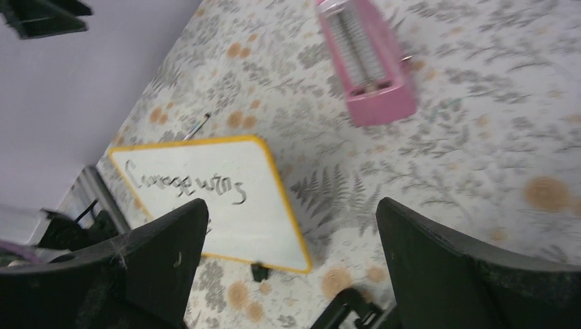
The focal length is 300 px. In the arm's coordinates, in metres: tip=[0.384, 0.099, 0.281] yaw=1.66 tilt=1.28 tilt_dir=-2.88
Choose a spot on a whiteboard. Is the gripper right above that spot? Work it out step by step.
Whiteboard: pixel (218, 171)
Where the gripper would land: (400, 248)
Error right in the image ≈ -0.172 m
Error up in the image ≈ 0.088 m
Image right, in the arm's axes = (cos(yaw), sin(yaw)) = (cos(1.66), sin(1.66)) = (-0.089, 0.996)
Image up, in the arm's axes = (-sin(yaw), cos(yaw)) = (-0.996, -0.089)
Move = error right × image right + error up × image up = -0.172 × (-0.089, 0.996) + 0.088 × (-0.996, -0.089) = (-0.072, -0.179) m
Target = tip + move = (0.384, 0.099) + (-0.072, -0.179) = (0.312, -0.080) m
Distance to move = √((-0.072)² + (-0.179)²) = 0.193 m
Lined up (within 0.02 m)? 0.193 ≥ 0.02, so no
